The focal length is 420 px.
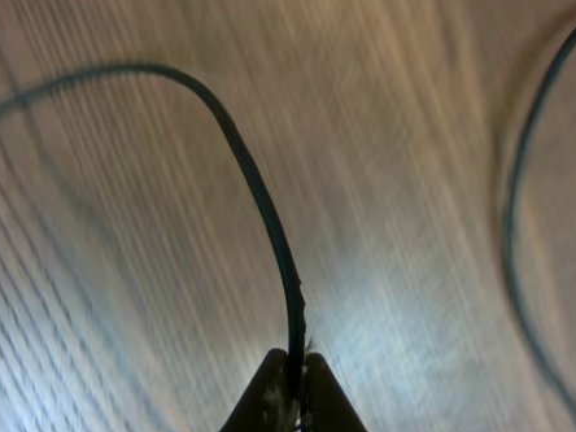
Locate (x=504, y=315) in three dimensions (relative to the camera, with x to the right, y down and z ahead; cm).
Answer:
(9.2, 4.3, 17.5)

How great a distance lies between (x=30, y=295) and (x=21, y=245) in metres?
0.019

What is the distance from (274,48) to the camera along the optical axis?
16.4 cm

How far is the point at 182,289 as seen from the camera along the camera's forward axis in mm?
163

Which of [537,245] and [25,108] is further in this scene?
[537,245]

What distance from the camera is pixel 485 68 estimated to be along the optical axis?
0.172 meters

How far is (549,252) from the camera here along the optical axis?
17.7 cm

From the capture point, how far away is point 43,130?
0.514ft

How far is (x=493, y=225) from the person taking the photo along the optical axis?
0.174 m

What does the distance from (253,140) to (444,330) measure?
0.110 metres

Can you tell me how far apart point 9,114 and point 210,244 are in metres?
0.086

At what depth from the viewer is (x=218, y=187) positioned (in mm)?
163

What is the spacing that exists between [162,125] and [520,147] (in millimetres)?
146

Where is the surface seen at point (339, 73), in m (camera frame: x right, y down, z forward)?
(0.020, -0.056, 0.166)

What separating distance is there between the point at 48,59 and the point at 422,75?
142mm

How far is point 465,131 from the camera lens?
172mm

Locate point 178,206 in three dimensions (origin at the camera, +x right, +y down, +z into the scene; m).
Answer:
(-0.041, -0.003, 0.162)

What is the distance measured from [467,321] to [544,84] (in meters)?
0.105

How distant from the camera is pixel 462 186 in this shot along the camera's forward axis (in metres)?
0.172
